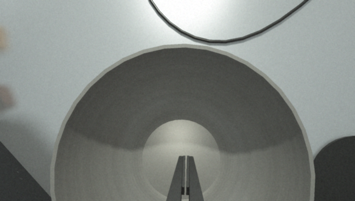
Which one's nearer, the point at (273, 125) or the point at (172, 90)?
the point at (273, 125)
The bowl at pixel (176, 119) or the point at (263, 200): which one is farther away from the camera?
the bowl at pixel (176, 119)
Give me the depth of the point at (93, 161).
roughly 0.196 m
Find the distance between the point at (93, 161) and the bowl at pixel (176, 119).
roughly 0.087 m
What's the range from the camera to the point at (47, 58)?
roughly 0.241 m
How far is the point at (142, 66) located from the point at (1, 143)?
roughly 0.173 m
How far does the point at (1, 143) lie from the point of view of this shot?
roughly 0.230 m
